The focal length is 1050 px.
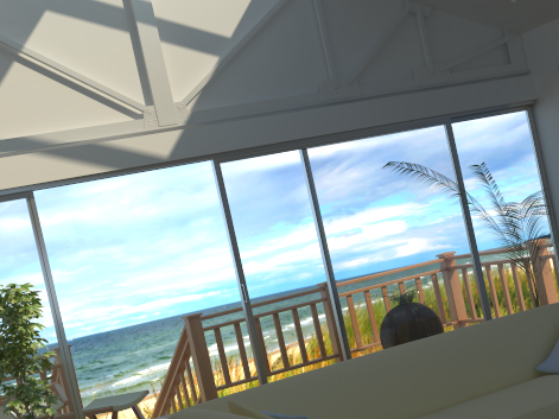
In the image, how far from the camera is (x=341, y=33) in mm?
8088

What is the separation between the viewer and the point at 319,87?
796 centimetres

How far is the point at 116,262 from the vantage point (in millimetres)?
13805

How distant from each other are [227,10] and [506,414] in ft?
13.6

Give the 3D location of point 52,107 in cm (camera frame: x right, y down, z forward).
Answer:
(-150, -67, 710)

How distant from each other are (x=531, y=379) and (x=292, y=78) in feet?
10.9

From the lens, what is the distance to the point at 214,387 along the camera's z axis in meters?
9.39

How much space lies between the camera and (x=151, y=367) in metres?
13.8

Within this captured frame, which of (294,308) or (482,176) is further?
(482,176)

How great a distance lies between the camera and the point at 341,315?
25.5ft

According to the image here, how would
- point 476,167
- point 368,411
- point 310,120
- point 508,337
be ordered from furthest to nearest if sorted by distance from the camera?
point 476,167, point 310,120, point 508,337, point 368,411

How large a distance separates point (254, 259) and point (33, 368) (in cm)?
191

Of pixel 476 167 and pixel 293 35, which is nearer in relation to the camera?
pixel 293 35

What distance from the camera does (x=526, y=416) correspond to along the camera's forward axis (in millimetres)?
4585

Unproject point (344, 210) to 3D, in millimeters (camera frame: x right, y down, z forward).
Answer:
(491, 11, 7895)

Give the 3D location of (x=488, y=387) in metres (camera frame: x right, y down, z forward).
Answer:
(1.06, 0.90, 5.26)

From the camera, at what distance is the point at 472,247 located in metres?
8.32

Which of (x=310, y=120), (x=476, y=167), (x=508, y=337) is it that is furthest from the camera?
(x=476, y=167)

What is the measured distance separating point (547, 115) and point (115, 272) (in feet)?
22.8

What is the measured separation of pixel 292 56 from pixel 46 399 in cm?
318

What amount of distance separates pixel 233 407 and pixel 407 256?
3.74 meters

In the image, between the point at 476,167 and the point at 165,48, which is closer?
the point at 165,48

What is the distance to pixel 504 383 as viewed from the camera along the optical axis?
5300 millimetres
